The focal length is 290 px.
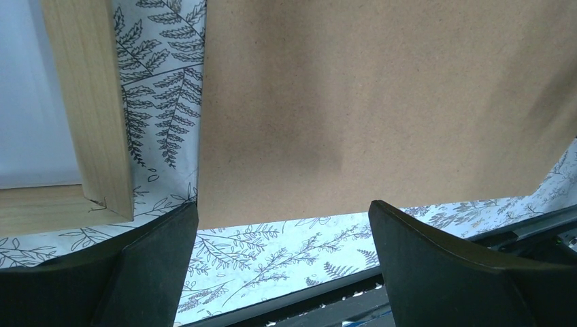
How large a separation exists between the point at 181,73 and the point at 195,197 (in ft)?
0.202

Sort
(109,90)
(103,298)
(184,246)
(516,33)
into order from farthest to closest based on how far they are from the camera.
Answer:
(516,33), (184,246), (109,90), (103,298)

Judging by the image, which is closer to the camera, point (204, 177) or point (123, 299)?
point (123, 299)

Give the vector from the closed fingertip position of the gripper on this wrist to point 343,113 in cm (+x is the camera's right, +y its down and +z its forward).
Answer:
(3.0, -4.6, 0.2)

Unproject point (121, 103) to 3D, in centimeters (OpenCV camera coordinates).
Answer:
(-6.0, -2.3, 10.4)

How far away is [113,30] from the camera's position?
0.305 ft

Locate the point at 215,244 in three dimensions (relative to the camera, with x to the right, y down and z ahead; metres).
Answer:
(-0.044, 0.046, 0.170)

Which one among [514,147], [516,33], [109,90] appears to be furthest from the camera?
[514,147]

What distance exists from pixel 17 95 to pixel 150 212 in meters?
0.068

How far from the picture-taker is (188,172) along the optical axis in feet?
0.447

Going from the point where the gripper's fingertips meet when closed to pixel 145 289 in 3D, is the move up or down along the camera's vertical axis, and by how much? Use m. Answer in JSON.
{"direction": "down", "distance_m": 0.021}

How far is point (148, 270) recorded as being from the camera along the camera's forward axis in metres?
0.094

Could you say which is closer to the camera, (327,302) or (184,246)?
(184,246)

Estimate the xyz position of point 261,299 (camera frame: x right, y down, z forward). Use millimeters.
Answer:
(-22, 102, 223)

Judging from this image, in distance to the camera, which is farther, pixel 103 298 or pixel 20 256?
pixel 20 256

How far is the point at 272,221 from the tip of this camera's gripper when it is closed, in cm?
3.3

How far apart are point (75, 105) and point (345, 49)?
10.7 cm

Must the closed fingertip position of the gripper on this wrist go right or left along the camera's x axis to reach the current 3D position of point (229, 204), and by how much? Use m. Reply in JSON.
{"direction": "left", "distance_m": 0.030}

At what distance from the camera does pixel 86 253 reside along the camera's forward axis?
3.19 inches

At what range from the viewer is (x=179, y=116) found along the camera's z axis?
12.0 centimetres

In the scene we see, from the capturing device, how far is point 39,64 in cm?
9.3

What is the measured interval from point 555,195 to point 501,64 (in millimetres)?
269

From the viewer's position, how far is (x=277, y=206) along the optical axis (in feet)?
0.562

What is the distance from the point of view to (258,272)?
7.98 inches

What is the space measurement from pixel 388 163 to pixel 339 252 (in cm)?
8.4

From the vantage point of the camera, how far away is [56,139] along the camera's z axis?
0.346 feet

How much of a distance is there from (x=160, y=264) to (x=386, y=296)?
0.278 m
